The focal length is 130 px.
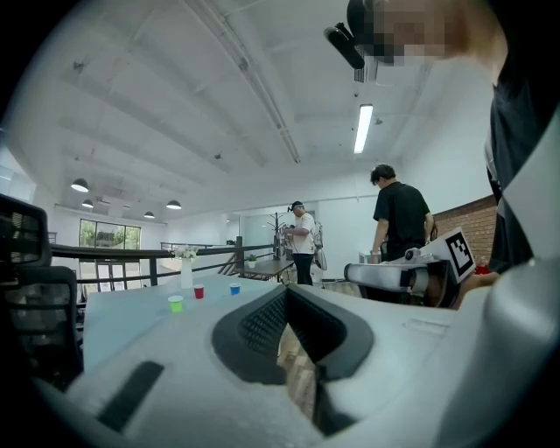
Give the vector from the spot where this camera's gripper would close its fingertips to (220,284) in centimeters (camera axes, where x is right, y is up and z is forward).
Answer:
(-55.1, -47.6, 89.8)

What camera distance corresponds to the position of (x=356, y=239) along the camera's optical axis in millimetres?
3060

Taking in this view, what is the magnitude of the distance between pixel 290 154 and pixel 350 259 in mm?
3136

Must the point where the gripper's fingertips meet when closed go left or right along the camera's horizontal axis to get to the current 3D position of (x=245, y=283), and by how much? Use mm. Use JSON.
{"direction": "left", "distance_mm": 356}

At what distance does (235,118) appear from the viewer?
222.0 centimetres

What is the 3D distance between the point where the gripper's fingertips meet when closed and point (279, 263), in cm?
212.9

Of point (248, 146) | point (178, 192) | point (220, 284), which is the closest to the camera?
point (220, 284)

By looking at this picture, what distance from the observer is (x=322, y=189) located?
11.140ft

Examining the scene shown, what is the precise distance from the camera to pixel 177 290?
29.54 inches

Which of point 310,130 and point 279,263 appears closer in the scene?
point 279,263

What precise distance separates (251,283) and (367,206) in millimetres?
3246

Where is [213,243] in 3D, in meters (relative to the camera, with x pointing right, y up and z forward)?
(-2.511, -0.738, 4.414)

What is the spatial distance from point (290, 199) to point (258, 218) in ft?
8.308

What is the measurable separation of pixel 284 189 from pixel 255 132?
5.567ft

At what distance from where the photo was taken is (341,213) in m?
3.230

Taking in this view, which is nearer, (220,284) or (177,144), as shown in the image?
(220,284)

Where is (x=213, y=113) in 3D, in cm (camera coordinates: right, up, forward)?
(-139.5, 218.8, 197.7)

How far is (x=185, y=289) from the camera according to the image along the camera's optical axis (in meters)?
0.798

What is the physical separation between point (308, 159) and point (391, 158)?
2.379 m

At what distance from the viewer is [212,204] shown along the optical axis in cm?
455.1

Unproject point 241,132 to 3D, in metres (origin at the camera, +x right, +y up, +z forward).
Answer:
(-0.967, 2.122, 2.645)

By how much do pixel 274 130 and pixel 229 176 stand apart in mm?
2677

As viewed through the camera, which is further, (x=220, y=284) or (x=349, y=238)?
(x=349, y=238)

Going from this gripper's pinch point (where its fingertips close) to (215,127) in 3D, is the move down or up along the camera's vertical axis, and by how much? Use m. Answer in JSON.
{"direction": "up", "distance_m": 2.055}

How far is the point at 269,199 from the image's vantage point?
3843mm

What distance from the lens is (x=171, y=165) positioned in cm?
336.9

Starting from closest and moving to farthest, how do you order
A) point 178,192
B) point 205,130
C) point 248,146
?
point 205,130
point 248,146
point 178,192
